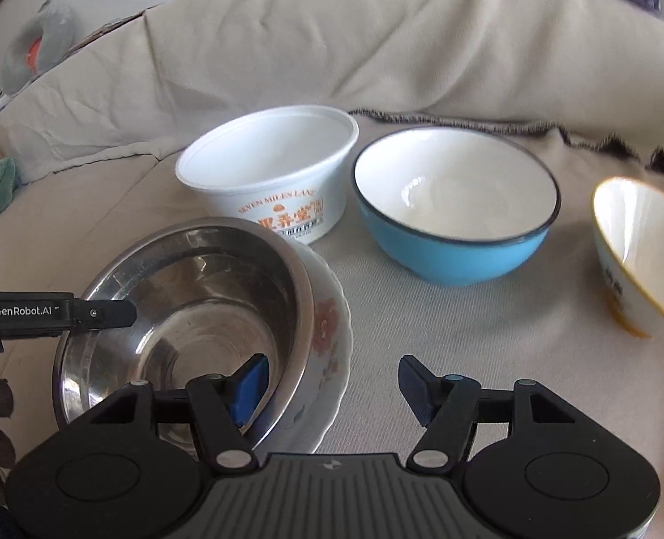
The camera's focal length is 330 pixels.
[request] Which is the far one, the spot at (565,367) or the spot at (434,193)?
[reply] The farther one is the spot at (434,193).
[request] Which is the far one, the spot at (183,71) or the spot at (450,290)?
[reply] The farther one is the spot at (183,71).
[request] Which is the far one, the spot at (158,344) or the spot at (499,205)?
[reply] The farther one is the spot at (499,205).
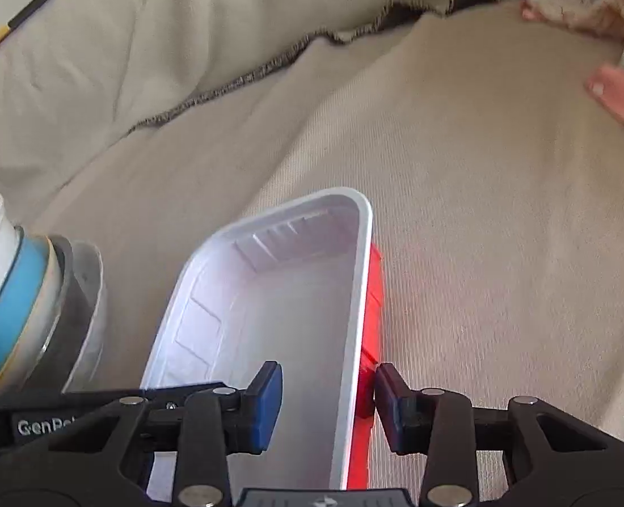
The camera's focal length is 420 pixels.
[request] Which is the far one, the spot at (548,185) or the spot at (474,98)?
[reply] The farther one is the spot at (474,98).
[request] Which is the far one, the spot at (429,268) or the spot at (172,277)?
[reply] The farther one is the spot at (172,277).
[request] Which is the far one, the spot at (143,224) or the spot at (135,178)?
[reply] The farther one is the spot at (135,178).
